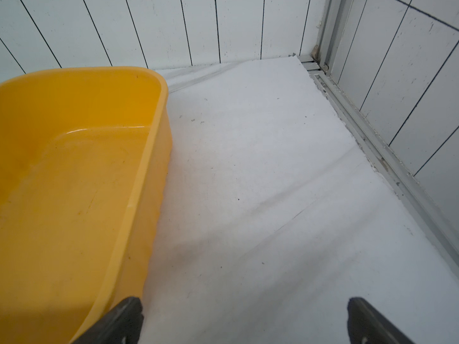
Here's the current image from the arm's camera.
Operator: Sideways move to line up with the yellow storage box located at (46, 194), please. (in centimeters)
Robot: 18.8 centimeters left.
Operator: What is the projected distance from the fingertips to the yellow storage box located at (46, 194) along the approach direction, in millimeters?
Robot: Close to 112 millimeters.
